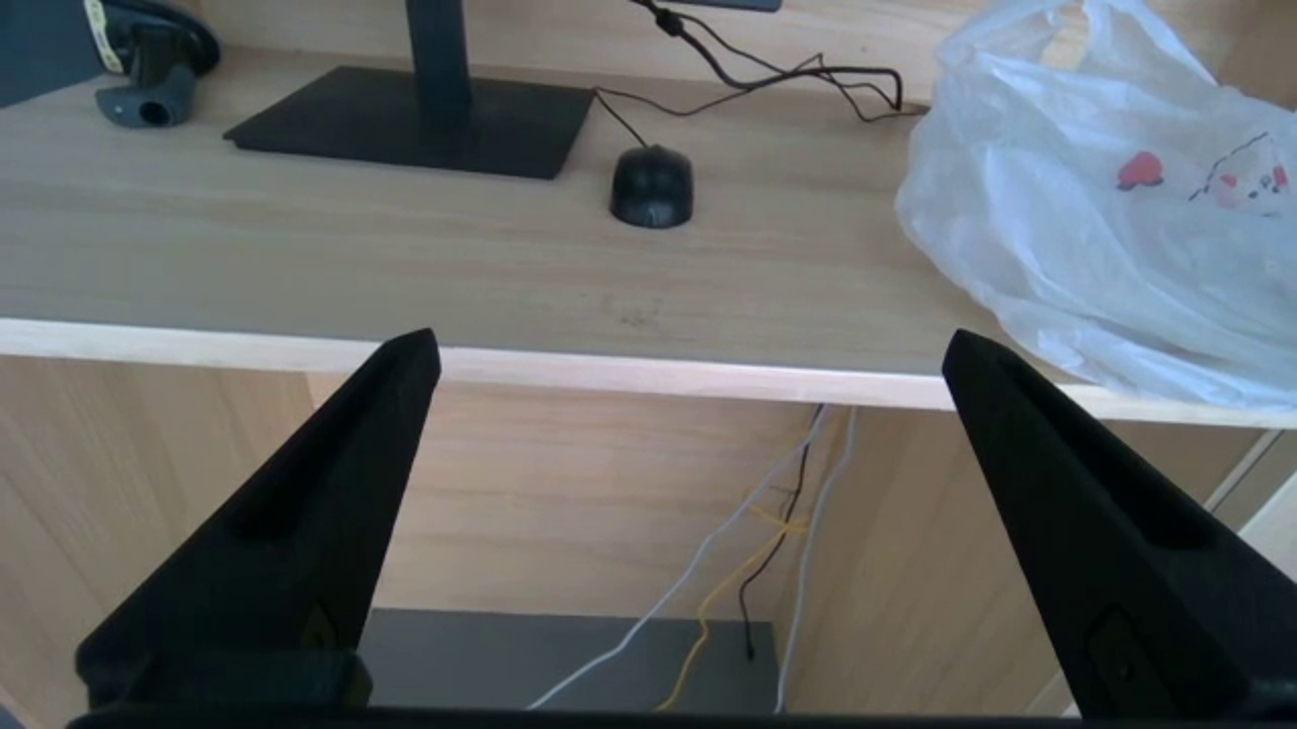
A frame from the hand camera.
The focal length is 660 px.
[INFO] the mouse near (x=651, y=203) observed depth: 38.4 cm
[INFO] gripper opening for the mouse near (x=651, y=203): 4.7 cm
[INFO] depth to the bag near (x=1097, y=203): 27.4 cm
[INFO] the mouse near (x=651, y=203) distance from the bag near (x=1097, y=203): 21.9 cm
